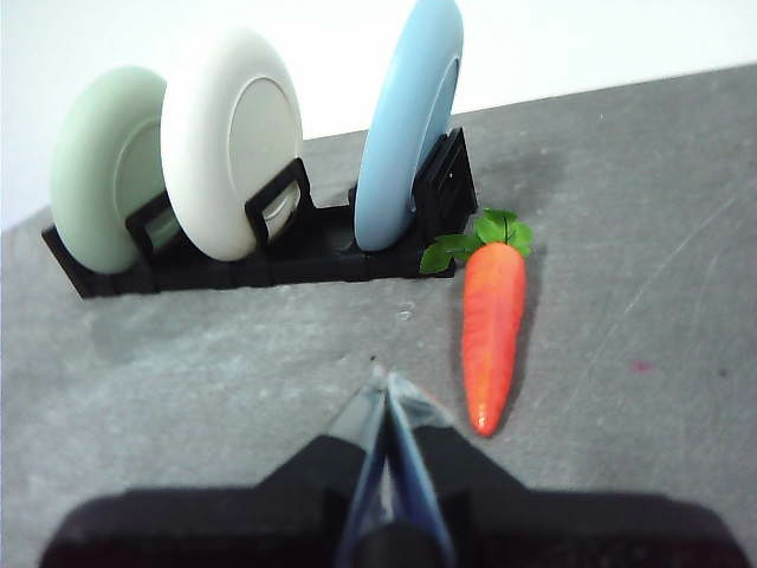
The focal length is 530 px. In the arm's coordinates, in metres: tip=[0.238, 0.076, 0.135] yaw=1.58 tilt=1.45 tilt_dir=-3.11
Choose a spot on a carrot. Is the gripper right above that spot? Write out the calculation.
Carrot: pixel (495, 251)
Spot straight below the gripper: below the image
Gap right in the image ≈ 0.055 m
Gap up in the image ≈ 0.212 m
Image right, in the arm's axes = (cos(yaw), sin(yaw)) = (cos(1.58), sin(1.58)) = (-0.009, 1.000)
Image up, in the arm's axes = (-sin(yaw), cos(yaw)) = (-1.000, -0.009)
Move = gap right · image right + gap up · image up = 0.055 · (-0.009, 1.000) + 0.212 · (-1.000, -0.009) = (-0.212, 0.053) m
Target = tip + move = (0.238, 0.076) + (-0.212, 0.053) = (0.026, 0.129) m
Length of the move = √((-0.212)² + 0.053²) = 0.219 m
Lined up (within 0.02 m)? 0.219 ≥ 0.02, so no
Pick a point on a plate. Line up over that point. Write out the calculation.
Plate: pixel (232, 127)
Spot straight below the gripper: below the image
Gap right in the image ≈ -0.114 m
Gap up in the image ≈ 0.308 m
Image right, in the arm's axes = (cos(yaw), sin(yaw)) = (cos(1.58), sin(1.58)) = (-0.009, 1.000)
Image up, in the arm's axes = (-sin(yaw), cos(yaw)) = (-1.000, -0.009)
Move = gap right · image right + gap up · image up = -0.114 · (-0.009, 1.000) + 0.308 · (-1.000, -0.009) = (-0.307, -0.117) m
Target = tip + move = (0.238, 0.076) + (-0.307, -0.117) = (-0.069, -0.041) m
Length of the move = √((-0.307)² + (-0.117)²) = 0.329 m
Already lined up (within 0.02 m)? 0.329 ≥ 0.02, so no
